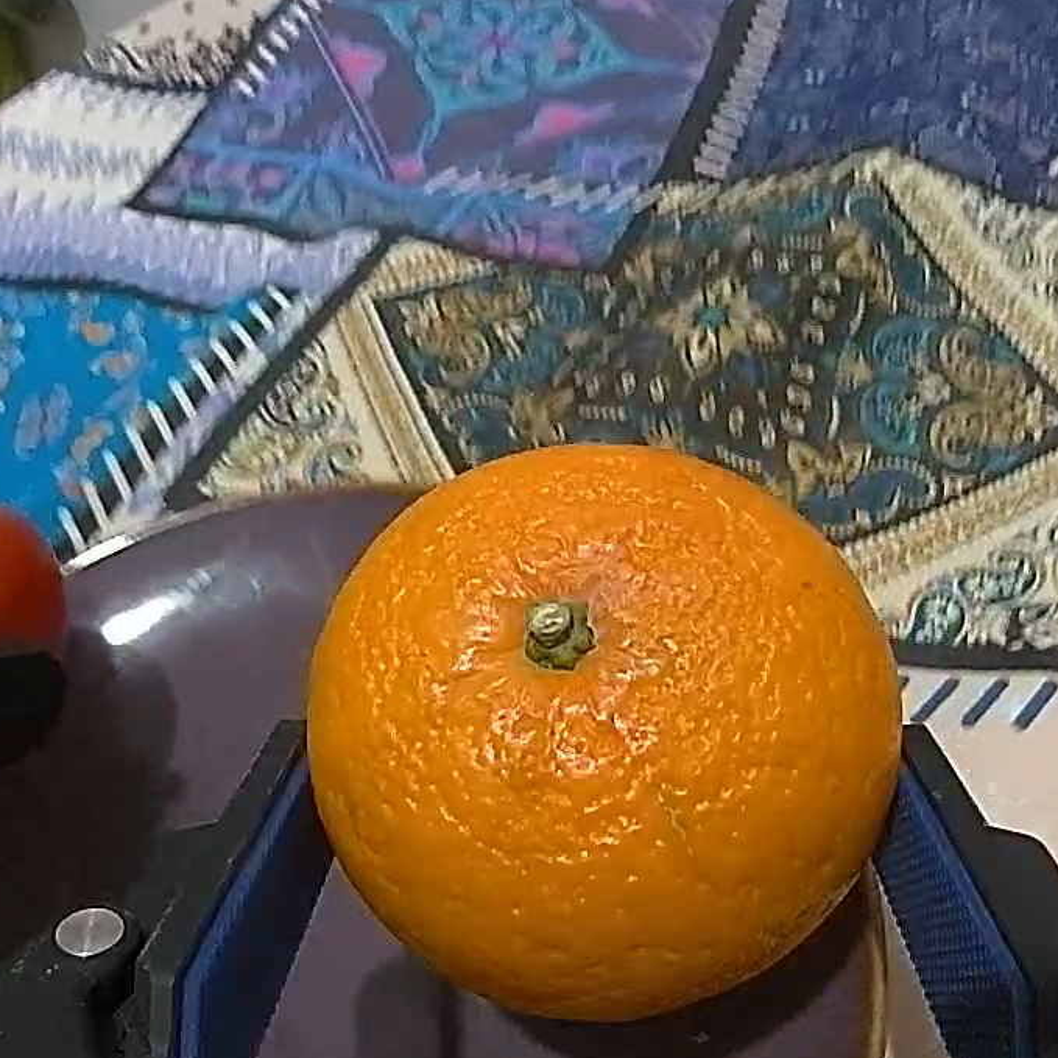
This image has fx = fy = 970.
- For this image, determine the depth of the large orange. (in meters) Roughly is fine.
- 0.09 m
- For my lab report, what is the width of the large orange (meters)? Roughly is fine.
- 0.06 m
